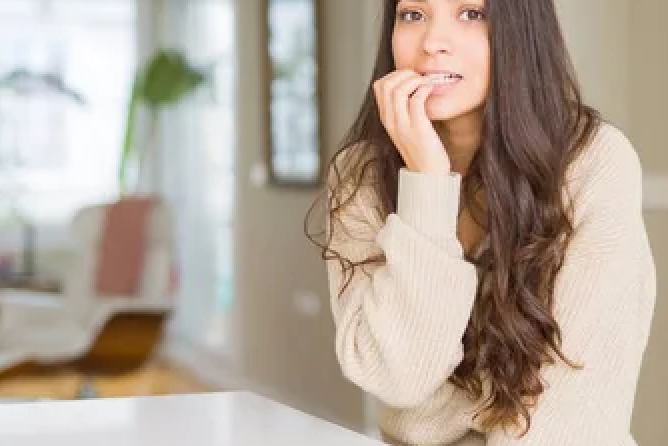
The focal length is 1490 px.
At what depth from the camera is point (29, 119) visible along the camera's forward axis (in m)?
9.71

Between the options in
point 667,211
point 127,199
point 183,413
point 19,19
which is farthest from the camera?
point 19,19

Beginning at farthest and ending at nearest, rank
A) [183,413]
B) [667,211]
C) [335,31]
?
[335,31]
[667,211]
[183,413]

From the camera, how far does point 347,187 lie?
69.0 inches

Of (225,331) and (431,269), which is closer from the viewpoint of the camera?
(431,269)

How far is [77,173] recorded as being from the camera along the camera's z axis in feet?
32.2

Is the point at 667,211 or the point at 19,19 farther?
the point at 19,19

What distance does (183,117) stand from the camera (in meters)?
9.32

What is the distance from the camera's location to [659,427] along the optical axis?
163 inches

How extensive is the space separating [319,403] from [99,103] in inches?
153

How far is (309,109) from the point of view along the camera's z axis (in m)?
6.72

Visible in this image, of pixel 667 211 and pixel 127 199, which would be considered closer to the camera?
pixel 667 211

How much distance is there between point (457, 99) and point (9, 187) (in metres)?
8.35

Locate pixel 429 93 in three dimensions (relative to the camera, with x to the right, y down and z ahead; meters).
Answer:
(0.10, -0.14, 1.59)

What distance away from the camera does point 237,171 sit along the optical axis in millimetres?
7707

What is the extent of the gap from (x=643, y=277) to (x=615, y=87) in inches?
108

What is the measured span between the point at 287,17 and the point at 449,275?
5.56 m

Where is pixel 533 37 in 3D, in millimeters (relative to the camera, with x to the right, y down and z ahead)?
(213, -200, 1594)

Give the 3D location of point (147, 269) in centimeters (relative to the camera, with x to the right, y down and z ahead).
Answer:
(-97, 24, 778)

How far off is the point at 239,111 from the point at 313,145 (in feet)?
3.64

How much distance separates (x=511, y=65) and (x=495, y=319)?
272 mm

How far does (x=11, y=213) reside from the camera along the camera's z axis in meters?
9.67

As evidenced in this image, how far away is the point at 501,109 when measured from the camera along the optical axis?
1595mm
